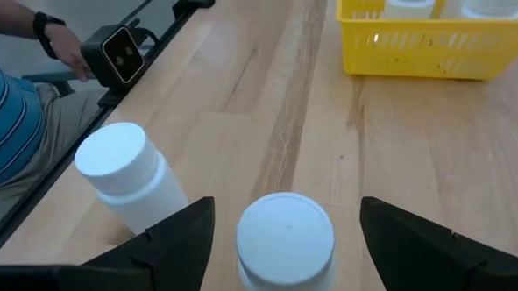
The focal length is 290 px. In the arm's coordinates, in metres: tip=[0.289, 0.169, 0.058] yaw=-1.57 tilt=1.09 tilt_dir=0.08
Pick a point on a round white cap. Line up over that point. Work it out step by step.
Round white cap: at (286, 240)
Going straight down, the gripper lands at: (286, 207)
Offset right in the image ≈ -0.001 m
Offset up in the image ≈ -0.013 m
Image right, in the arm's axes = (cos(yaw), sin(yaw)) = (cos(-1.57), sin(-1.57)) = (0.001, -1.000)
Image up, in the arm's axes = (-sin(yaw), cos(yaw)) = (1.000, 0.001)
Move = offset right × image right + offset up × image up = -0.001 × (0.001, -1.000) + (-0.013) × (1.000, 0.001) = (-0.013, 0.001) m
Goal = tip + move = (0.289, 0.169) + (-0.013, 0.001) = (0.276, 0.170) m
Distance to move = √((-0.013)² + 0.001²) = 0.013 m
Lined up to begin with (within 0.02 m)? 0.013 < 0.02, so yes
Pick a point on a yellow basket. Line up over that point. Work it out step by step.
Yellow basket: at (436, 48)
Going straight down, the gripper lands at: (286, 207)
Offset right in the image ≈ 0.129 m
Offset up in the image ≈ 0.161 m
Image right, in the arm's axes = (cos(yaw), sin(yaw)) = (cos(-1.57), sin(-1.57)) = (0.001, -1.000)
Image up, in the arm's axes = (-sin(yaw), cos(yaw)) = (1.000, 0.001)
Move = offset right × image right + offset up × image up = 0.129 × (0.001, -1.000) + 0.161 × (1.000, 0.001) = (0.161, -0.129) m
Goal = tip + move = (0.289, 0.169) + (0.161, -0.129) = (0.450, 0.040) m
Distance to move = √(0.161² + (-0.129)²) = 0.206 m
Lined up to begin with (within 0.02 m)? 0.206 ≥ 0.02, so no
